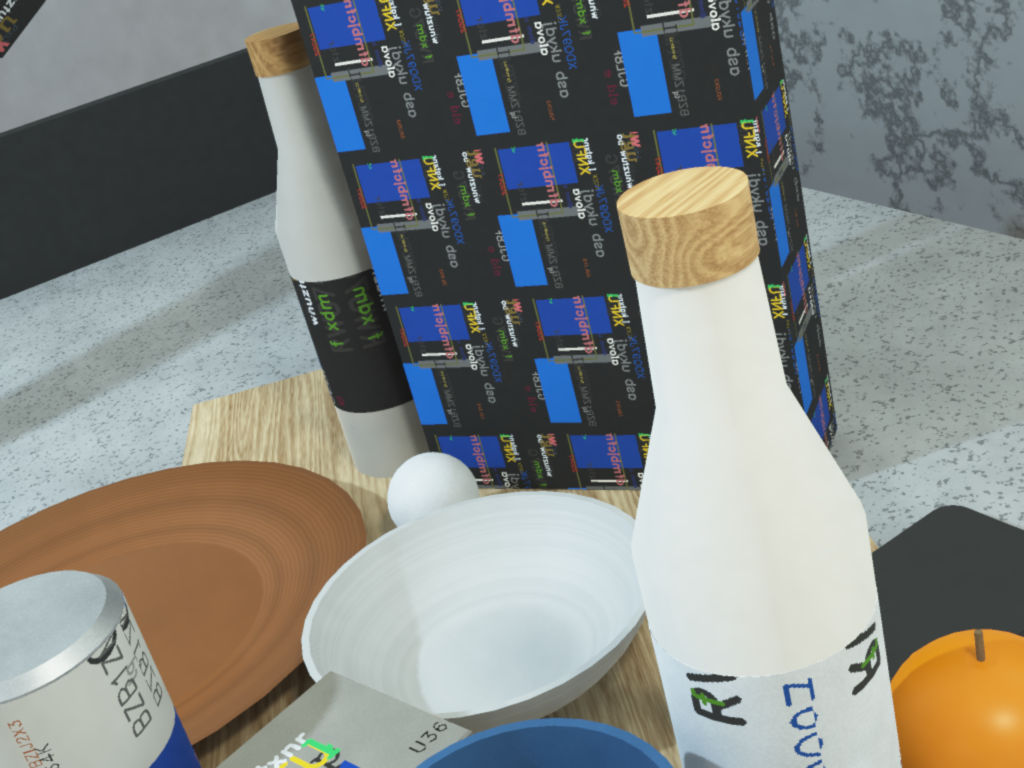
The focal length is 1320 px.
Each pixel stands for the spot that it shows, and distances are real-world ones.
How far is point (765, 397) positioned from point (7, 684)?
0.780 ft

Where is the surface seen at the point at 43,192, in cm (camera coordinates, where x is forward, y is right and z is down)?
(114.0, -40.3, -16.5)

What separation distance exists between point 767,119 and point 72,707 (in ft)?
1.109

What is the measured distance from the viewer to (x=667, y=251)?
0.957 feet

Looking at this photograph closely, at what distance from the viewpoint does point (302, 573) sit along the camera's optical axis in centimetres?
61.5

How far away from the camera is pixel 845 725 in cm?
33.5

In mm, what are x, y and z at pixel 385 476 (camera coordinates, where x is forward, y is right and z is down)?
(699, -67, 49)

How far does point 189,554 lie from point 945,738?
40.8 cm

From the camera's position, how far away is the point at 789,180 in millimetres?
562

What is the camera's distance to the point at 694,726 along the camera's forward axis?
13.61 inches

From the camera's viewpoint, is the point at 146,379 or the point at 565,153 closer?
the point at 565,153

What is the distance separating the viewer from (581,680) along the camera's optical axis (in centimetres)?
46.7

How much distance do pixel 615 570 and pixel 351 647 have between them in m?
0.112

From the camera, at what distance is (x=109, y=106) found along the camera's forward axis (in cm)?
114.7

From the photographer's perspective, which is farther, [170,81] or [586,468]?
[170,81]

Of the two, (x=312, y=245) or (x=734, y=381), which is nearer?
(x=734, y=381)

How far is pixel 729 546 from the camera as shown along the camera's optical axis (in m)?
0.313
